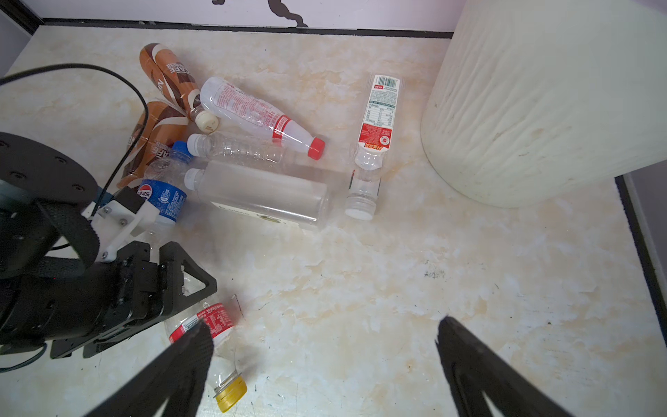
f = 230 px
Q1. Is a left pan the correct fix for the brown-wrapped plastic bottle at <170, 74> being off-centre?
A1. yes

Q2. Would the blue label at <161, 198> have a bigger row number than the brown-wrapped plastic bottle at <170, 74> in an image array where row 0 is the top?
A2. yes

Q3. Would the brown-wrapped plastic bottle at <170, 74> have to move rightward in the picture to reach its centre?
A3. yes

